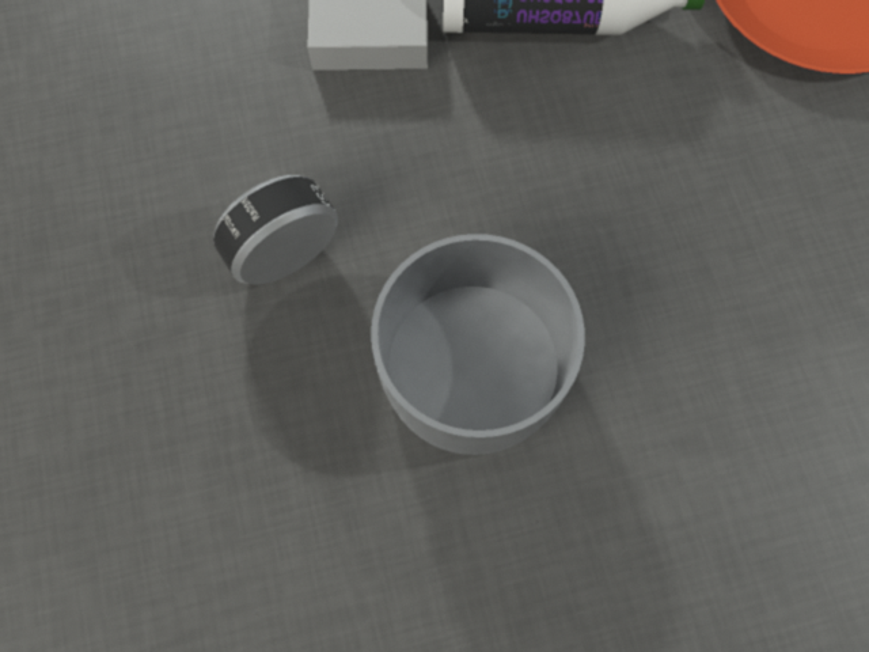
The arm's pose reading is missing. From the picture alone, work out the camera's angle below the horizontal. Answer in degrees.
72

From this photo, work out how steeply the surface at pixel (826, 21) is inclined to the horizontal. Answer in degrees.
0

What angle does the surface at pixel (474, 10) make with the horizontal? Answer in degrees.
69

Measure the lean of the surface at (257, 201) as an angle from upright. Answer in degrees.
85

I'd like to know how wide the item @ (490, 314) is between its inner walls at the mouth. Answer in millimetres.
128

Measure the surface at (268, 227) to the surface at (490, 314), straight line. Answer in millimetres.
174

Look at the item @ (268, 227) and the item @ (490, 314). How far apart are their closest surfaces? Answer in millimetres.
68

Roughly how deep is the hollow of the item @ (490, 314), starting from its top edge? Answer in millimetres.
77

